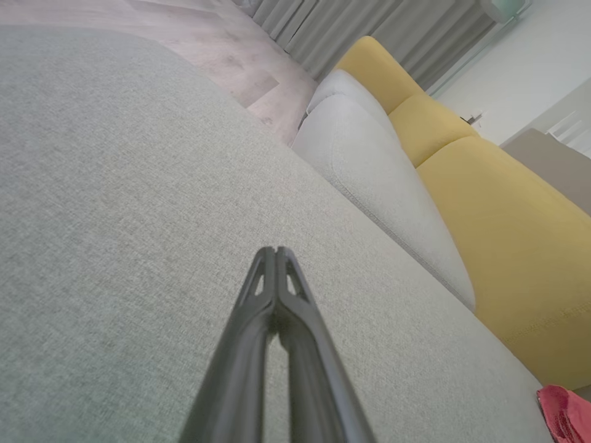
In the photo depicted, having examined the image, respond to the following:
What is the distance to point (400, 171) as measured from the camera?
96.8 cm

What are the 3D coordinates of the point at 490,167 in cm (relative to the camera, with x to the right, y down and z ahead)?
(76.3, -21.0, 122.1)

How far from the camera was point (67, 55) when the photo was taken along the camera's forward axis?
238mm

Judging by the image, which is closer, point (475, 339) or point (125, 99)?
point (125, 99)

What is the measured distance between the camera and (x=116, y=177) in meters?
0.182

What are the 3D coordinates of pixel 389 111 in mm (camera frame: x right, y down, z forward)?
(823, -969, 2725)

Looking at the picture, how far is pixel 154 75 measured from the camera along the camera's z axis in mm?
307

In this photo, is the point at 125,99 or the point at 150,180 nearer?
the point at 150,180

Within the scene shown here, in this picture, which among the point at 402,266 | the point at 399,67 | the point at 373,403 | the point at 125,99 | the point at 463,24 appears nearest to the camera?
the point at 373,403

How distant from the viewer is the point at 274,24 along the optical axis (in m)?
3.281

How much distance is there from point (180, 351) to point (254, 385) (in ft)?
0.344

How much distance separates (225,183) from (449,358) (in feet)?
0.973

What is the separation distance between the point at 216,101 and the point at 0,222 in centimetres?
28.6

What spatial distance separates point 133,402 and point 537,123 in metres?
2.188

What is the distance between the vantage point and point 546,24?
2.300 meters

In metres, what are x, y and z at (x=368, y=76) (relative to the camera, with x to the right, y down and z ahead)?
(0.618, -1.239, 2.649)

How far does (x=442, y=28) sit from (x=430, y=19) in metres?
0.154

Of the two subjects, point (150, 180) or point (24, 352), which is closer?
point (24, 352)

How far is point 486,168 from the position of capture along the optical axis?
48.68 inches

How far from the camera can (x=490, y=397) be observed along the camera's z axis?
335mm

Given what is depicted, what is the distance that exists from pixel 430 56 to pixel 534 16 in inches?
37.02

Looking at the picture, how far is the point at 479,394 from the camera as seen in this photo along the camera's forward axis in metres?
0.321

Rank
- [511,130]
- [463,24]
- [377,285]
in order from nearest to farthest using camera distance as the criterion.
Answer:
[377,285], [511,130], [463,24]
